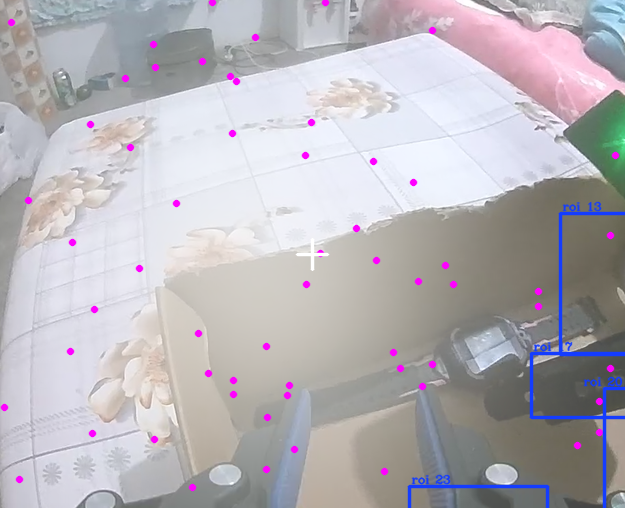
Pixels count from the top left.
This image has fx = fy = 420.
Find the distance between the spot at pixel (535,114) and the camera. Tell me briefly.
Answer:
The depth of the spot at pixel (535,114) is 40 cm.
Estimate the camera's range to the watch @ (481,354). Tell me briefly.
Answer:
The watch @ (481,354) is at a depth of 21 cm.
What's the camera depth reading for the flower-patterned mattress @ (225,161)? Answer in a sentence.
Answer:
Measured from the camera, the flower-patterned mattress @ (225,161) is 38 cm away.
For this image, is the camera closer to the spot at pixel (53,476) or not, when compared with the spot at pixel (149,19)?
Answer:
yes
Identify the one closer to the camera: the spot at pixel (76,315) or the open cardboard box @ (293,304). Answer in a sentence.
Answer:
Checking the spot at pixel (76,315) against the open cardboard box @ (293,304), the one with less depth is the open cardboard box @ (293,304).
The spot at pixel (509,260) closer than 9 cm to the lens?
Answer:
no
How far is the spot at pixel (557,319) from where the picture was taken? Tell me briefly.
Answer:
The depth of the spot at pixel (557,319) is 23 cm.
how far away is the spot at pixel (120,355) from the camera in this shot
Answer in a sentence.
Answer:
From the lens, the spot at pixel (120,355) is about 25 cm away.
